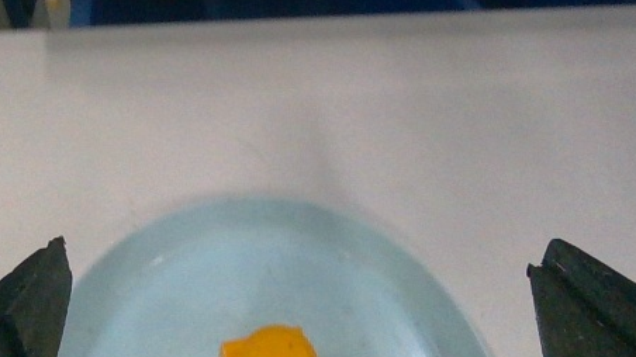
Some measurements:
The axial distance from the jaws to the pale blue plate at (224, 269) is 116 mm.
With the gripper as reference, the pale blue plate at (224, 269) sits to the left.
